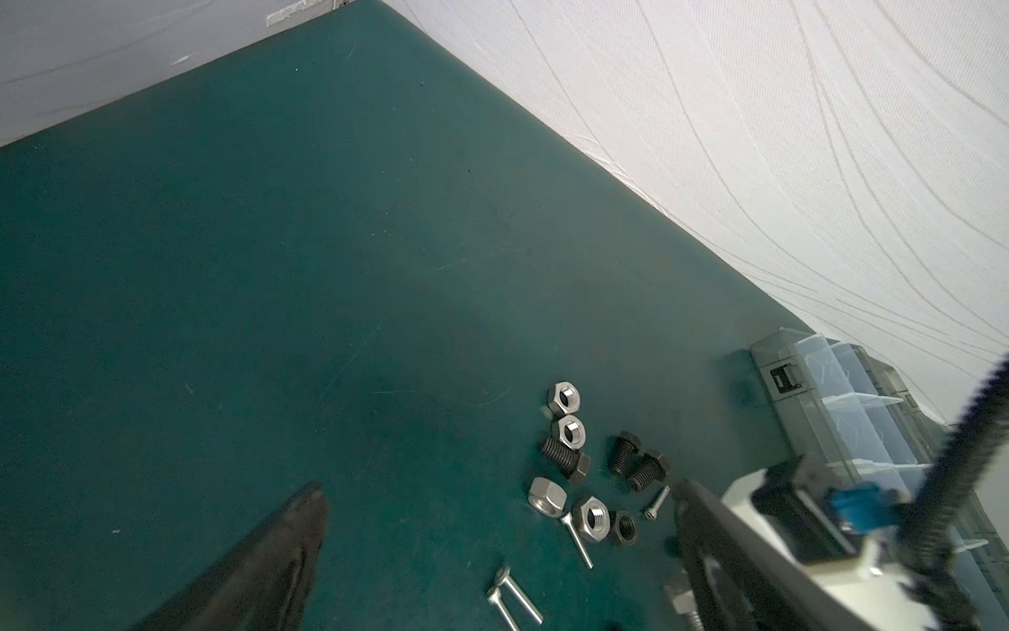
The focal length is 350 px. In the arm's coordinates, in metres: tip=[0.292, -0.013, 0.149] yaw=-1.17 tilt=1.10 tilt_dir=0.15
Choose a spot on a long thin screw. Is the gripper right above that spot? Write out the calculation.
Long thin screw: pixel (495, 590)
Where the gripper would land: (385, 533)
Gap right in the picture ≈ 0.068 m
Gap up in the picture ≈ -0.027 m
Picture right, in the arm's axes = (cos(yaw), sin(yaw)) = (cos(-1.17), sin(-1.17)) = (0.390, -0.921)
Picture up, in the arm's axes = (-sin(yaw), cos(yaw)) = (0.921, 0.390)
Move = gap right * picture right + gap up * picture up = 0.068 * (0.390, -0.921) + (-0.027) * (0.921, 0.390) = (0.002, -0.073) m
New position = tip + move = (0.292, -0.013) + (0.002, -0.073) = (0.294, -0.086) m
Length of the move = sqrt(0.002^2 + (-0.073)^2) = 0.073 m
Lined up (within 0.02 m)? 0.073 >= 0.02, so no
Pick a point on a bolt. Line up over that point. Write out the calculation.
Bolt: pixel (628, 443)
Where the gripper would land: (385, 533)
Gap right in the picture ≈ 0.183 m
Gap up in the picture ≈ 0.060 m
Picture right, in the arm's axes = (cos(yaw), sin(yaw)) = (cos(-1.17), sin(-1.17)) = (0.390, -0.921)
Picture up, in the arm's axes = (-sin(yaw), cos(yaw)) = (0.921, 0.390)
Move = gap right * picture right + gap up * picture up = 0.183 * (0.390, -0.921) + 0.060 * (0.921, 0.390) = (0.127, -0.145) m
New position = tip + move = (0.292, -0.013) + (0.127, -0.145) = (0.419, -0.158) m
Length of the move = sqrt(0.127^2 + (-0.145)^2) = 0.193 m
Lined up already (within 0.02 m)? 0.193 >= 0.02, so no
